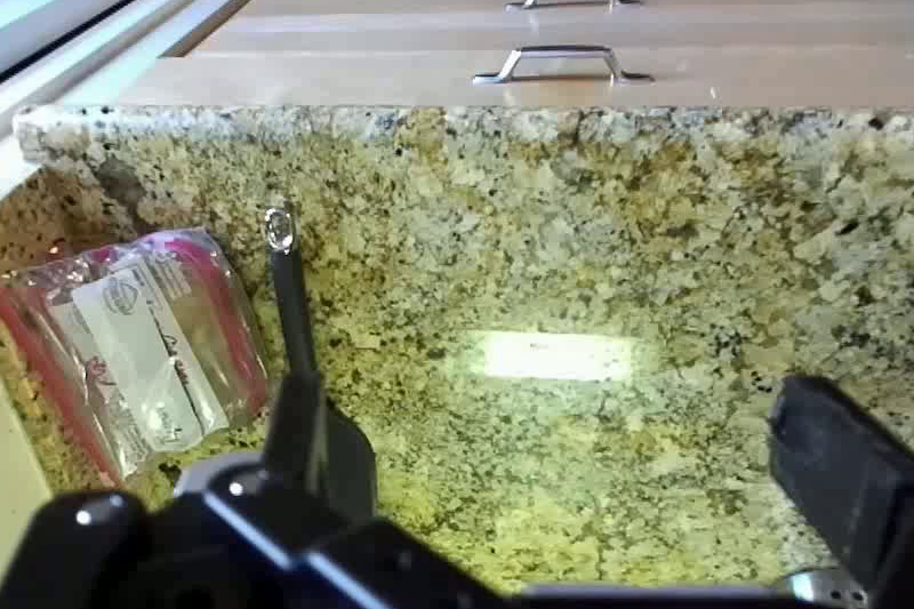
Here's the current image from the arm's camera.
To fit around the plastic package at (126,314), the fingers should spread 15.5 cm.
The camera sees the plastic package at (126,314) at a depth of 58.5 cm.
